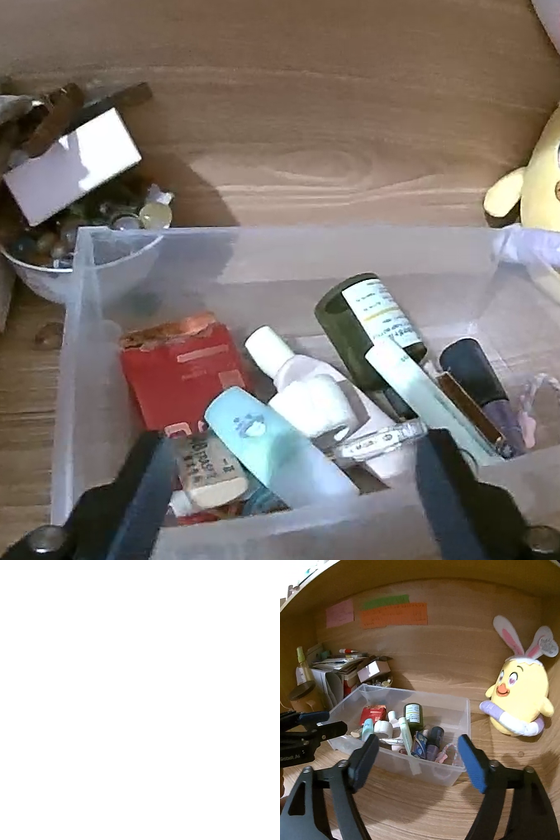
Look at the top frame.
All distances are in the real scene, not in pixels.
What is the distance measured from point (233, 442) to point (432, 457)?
11.2 cm

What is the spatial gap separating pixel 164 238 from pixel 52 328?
0.099 m

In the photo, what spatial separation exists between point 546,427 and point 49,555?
0.264 m

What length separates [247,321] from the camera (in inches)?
11.39

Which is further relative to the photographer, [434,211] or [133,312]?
[434,211]

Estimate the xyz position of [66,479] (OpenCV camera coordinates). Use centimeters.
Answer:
(-6.1, 5.6, 12.6)

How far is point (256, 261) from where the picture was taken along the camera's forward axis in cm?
26.6

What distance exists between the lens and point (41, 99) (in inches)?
11.30

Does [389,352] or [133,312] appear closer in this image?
[389,352]

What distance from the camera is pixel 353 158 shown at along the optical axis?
38.0cm

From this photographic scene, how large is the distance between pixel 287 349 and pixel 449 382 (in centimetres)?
8.4

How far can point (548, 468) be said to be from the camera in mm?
161

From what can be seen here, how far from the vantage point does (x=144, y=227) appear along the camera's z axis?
286 millimetres

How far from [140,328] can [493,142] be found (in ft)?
1.071

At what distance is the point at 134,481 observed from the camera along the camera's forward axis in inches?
3.52

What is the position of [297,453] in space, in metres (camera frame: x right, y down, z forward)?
(0.006, 0.067, 0.188)

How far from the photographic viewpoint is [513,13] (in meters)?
0.333

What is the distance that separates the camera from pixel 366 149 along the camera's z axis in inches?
14.85

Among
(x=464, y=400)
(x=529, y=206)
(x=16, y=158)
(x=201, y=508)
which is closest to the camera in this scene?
(x=201, y=508)

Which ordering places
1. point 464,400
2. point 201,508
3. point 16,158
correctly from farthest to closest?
1. point 16,158
2. point 464,400
3. point 201,508

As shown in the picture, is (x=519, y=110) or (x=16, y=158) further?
(x=519, y=110)

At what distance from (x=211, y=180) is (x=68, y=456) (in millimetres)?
258

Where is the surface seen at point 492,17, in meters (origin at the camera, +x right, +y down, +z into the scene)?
(0.161, -0.207, 0.332)
